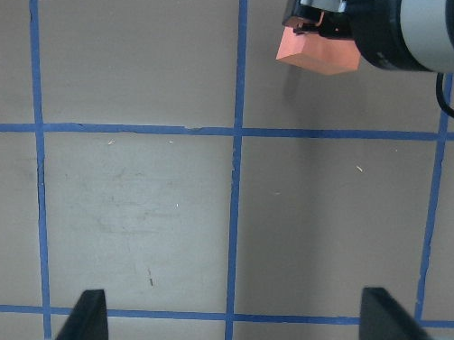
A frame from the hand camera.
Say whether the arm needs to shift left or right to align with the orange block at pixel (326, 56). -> right
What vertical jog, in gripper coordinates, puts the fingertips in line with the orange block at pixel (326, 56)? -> up by 11.3 cm
